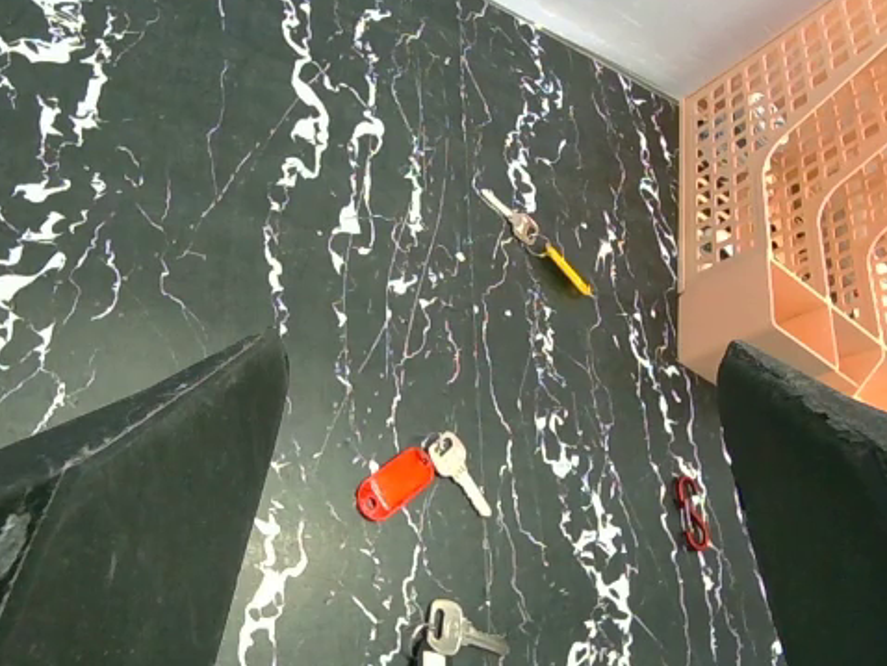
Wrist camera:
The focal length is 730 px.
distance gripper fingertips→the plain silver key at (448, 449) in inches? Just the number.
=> 10.8
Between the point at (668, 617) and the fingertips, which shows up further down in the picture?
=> the point at (668, 617)
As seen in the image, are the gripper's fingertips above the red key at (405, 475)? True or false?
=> true
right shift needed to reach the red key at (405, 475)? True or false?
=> false
